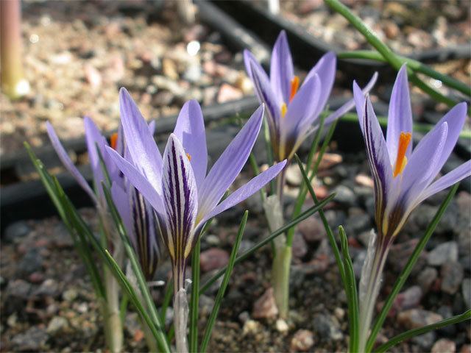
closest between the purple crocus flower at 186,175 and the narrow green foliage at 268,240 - the purple crocus flower
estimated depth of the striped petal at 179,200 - 26 centimetres
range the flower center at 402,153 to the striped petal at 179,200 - 6 centimetres
